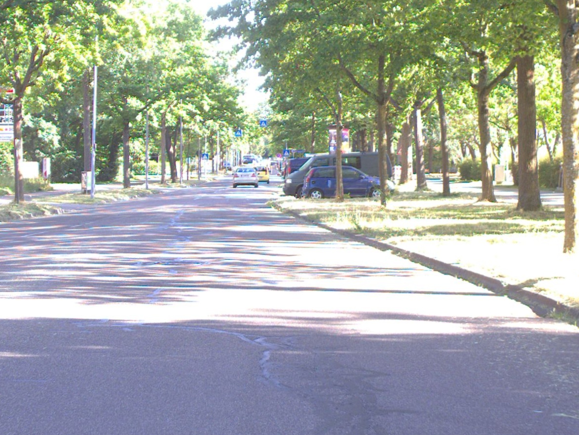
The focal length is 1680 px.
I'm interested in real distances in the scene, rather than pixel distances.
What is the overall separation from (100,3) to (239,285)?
107 ft

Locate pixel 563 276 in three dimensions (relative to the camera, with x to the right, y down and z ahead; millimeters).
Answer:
(3340, 710, 20609)

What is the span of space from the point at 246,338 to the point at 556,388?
3728 mm

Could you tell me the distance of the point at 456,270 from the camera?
24.9 m

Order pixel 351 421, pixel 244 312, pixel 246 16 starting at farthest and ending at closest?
pixel 246 16 → pixel 244 312 → pixel 351 421

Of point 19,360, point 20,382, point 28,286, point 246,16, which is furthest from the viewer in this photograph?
point 246,16

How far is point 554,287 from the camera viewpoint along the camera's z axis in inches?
775

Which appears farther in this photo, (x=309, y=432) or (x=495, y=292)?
(x=495, y=292)

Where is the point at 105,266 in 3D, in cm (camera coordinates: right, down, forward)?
(-266, 70, 2424)

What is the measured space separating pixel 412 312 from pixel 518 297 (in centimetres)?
262

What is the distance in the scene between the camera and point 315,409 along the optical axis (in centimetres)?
1057

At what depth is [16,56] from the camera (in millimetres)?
62275

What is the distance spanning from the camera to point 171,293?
1941 centimetres

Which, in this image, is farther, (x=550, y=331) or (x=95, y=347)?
(x=550, y=331)

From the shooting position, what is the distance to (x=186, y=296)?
18967 mm

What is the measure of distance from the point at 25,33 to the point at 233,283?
34558 millimetres

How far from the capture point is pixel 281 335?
592 inches

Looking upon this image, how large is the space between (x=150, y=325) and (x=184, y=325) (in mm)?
329

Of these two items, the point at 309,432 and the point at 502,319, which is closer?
the point at 309,432

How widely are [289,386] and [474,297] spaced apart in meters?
8.61

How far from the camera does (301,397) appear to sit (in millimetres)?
11164

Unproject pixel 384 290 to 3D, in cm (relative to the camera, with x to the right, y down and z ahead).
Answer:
(117, 89, 2071)

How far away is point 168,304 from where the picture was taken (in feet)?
59.0
